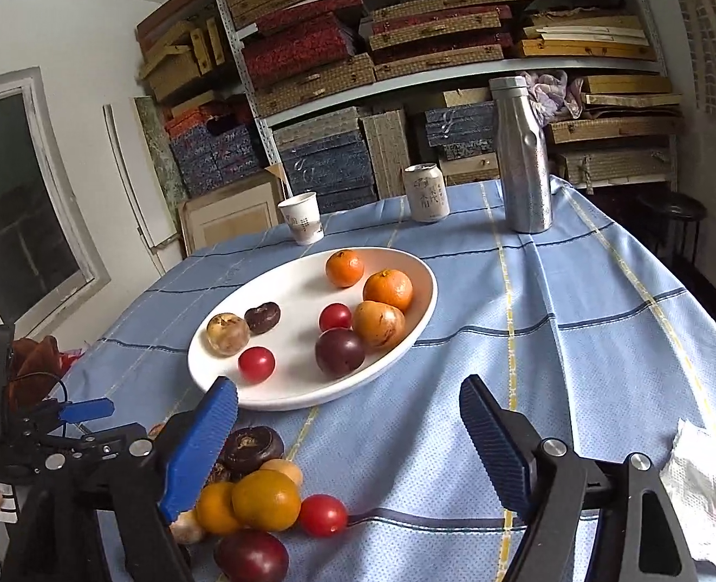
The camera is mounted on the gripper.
Is the surface at <523, 479> at a shallower depth than the surface at <139, 378>? Yes.
Is the surface at <167, 450> at a shallower depth than the surface at <366, 322>? Yes.
Is the surface at <541, 179> at a shallower depth than the surface at <456, 212>? Yes.
